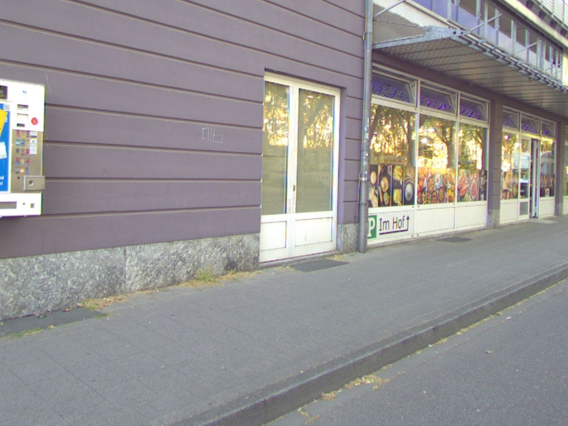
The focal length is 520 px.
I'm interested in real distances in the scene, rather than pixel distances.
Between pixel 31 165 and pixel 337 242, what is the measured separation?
17.2 feet

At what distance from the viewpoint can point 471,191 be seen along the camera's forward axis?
12597 mm

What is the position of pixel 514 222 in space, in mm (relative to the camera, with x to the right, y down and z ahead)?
(5852, 177, 14613)

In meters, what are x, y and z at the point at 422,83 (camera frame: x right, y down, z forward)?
(2.60, -2.39, 10.33)

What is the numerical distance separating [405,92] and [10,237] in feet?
26.6

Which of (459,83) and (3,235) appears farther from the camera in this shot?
(459,83)

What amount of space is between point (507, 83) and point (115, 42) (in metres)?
9.97

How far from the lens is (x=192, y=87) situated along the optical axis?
18.1 ft

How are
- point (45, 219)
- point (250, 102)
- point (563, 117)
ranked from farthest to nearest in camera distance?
point (563, 117) → point (250, 102) → point (45, 219)

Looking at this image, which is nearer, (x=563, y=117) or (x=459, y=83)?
(x=459, y=83)

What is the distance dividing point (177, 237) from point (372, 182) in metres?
4.43

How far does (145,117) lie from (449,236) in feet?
25.7

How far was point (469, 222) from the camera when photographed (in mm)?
12455

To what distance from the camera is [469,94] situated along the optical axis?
12.9 meters

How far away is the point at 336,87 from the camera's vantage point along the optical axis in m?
7.96

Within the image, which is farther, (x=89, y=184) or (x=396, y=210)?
(x=396, y=210)

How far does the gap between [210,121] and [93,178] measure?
1.64 meters

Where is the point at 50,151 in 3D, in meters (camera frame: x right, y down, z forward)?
(-2.03, -0.50, 4.27)

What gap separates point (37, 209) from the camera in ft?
13.8

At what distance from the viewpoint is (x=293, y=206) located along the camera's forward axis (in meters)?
7.34

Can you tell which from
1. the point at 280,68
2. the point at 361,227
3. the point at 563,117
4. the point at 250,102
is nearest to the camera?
the point at 250,102

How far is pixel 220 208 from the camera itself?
5.99 metres

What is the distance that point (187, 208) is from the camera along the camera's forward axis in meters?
5.60
